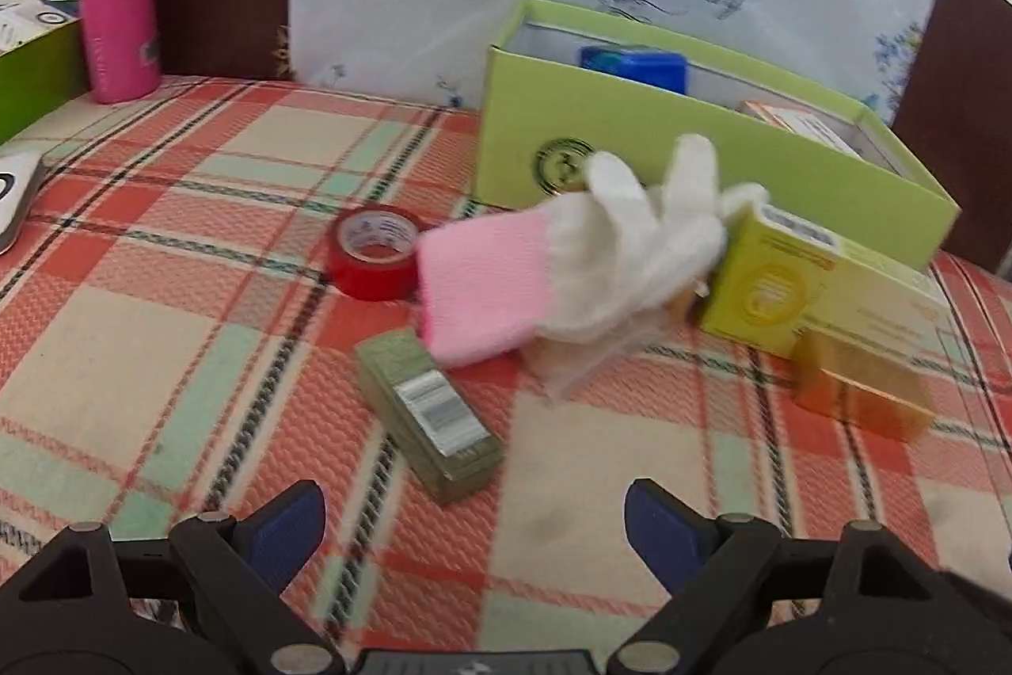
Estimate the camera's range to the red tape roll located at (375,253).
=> About 25.2 cm from the camera.
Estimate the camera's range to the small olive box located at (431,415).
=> About 18.6 cm from the camera.
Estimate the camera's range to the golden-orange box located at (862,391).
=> About 22.7 cm from the camera.
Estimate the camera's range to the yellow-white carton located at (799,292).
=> About 23.6 cm from the camera.
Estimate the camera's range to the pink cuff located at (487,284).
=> About 23.1 cm from the camera.
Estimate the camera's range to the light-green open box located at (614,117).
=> About 25.9 cm from the camera.
